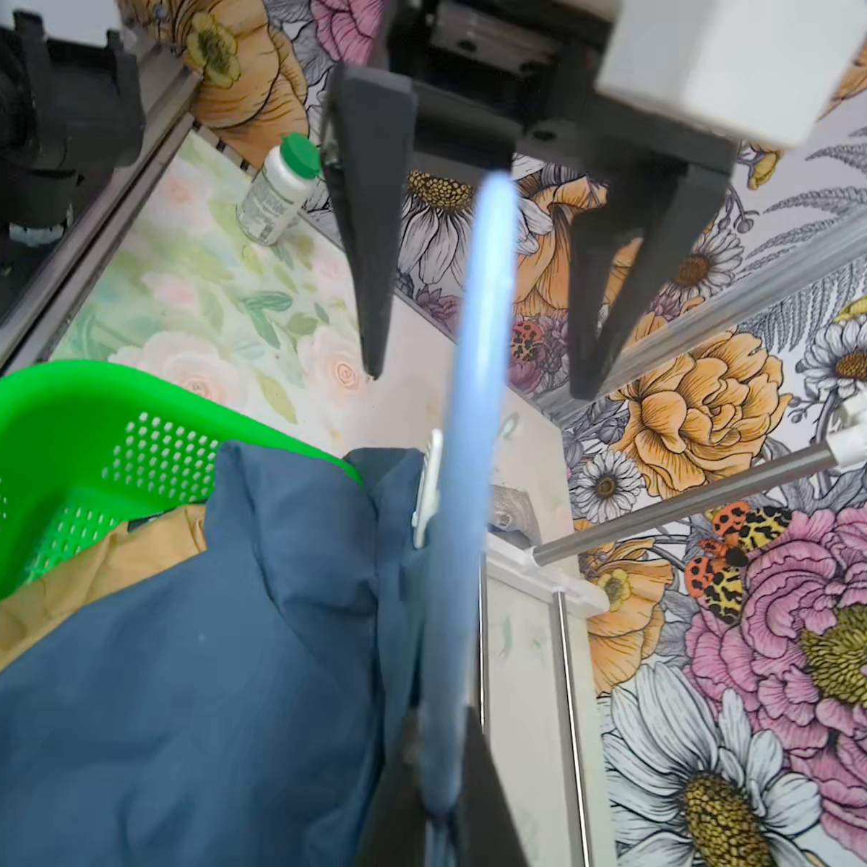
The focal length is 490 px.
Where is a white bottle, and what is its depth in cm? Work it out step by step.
Position in the image: (277, 193)
Endpoints: (250, 238), (308, 139)
Apparent size = sqrt((308 - 250)^2 + (238 - 139)^2) = 115 px
Real size: about 11.1 cm
Depth = focal length * real size / apparent size = 490 * 11.1 / 115 = 47.3 cm
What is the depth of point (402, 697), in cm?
21.9
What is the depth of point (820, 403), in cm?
63.1
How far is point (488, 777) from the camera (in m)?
0.074
